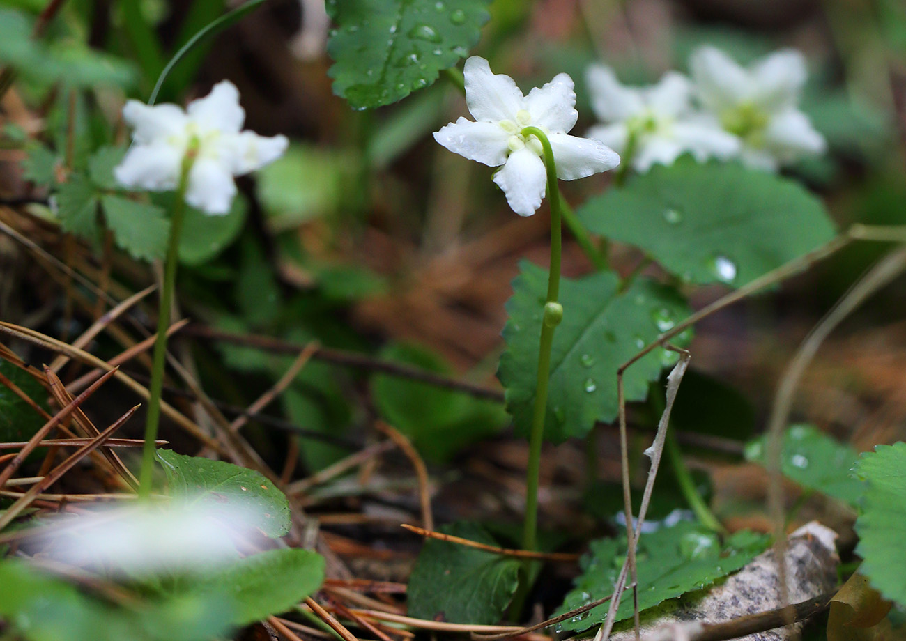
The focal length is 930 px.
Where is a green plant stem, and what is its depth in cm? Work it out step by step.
Location: (543, 344)
Opposite edges: (533, 547), (543, 134)
Size in pixels = sqrt((543 - 533)^2 + (547 - 134)^2) = 413 px
True size: about 4.2 cm
Distance from the camera = focal length * true size / size in pixels = 930 * 4.2 / 413 = 9.5 cm
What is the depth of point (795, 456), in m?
0.118
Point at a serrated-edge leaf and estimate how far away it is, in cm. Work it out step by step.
Location: (227, 489)
Opposite edges: (157, 458), (289, 515)
Size in pixels = sqrt((289 - 157)^2 + (515 - 458)^2) = 144 px
True size: about 1.4 cm
Distance from the camera = focal length * true size / size in pixels = 930 * 1.4 / 144 = 9.0 cm
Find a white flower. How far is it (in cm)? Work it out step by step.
Location: (157, 538)
Opposite edges: (54, 545), (254, 531)
Size in pixels = sqrt((254 - 54)^2 + (545 - 531)^2) = 200 px
True size: about 1.8 cm
Distance from the camera = focal length * true size / size in pixels = 930 * 1.8 / 200 = 8.4 cm
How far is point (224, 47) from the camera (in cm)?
15.9
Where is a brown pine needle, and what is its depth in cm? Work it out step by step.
Location: (493, 549)
Opposite edges: (401, 525), (578, 559)
Size in pixels = sqrt((578 - 401)^2 + (559 - 525)^2) = 180 px
True size: about 2.1 cm
Distance from the camera = focal length * true size / size in pixels = 930 * 2.1 / 180 = 10.8 cm
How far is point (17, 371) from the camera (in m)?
0.102
